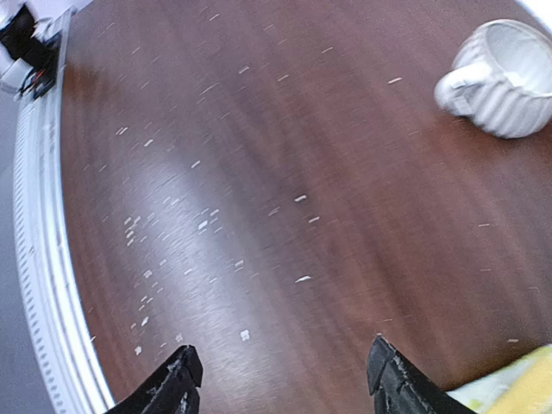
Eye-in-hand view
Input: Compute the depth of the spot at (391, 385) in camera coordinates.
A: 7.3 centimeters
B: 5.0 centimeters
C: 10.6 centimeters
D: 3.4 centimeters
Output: A
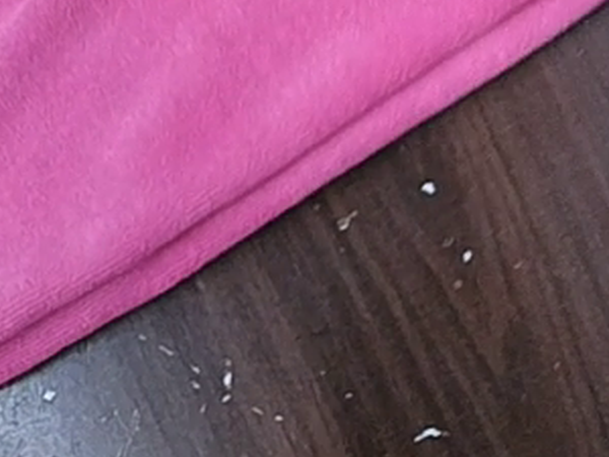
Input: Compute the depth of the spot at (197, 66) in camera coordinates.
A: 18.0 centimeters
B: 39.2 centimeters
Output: A
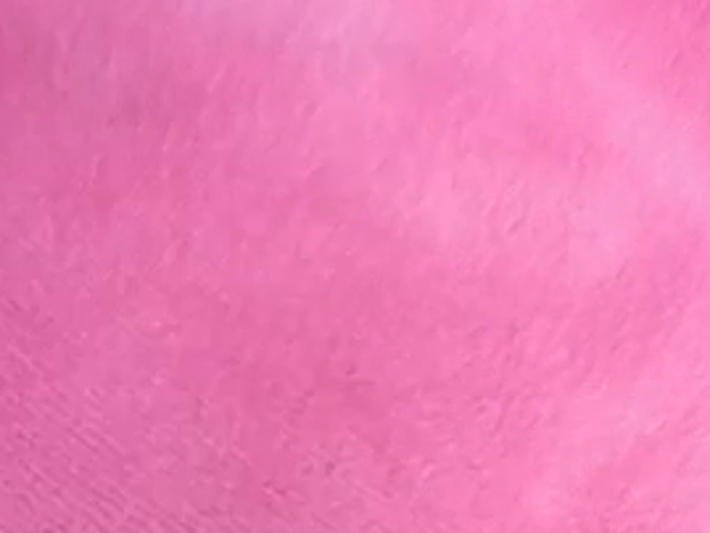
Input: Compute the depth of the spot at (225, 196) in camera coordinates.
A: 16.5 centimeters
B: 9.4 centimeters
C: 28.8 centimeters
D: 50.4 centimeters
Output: B
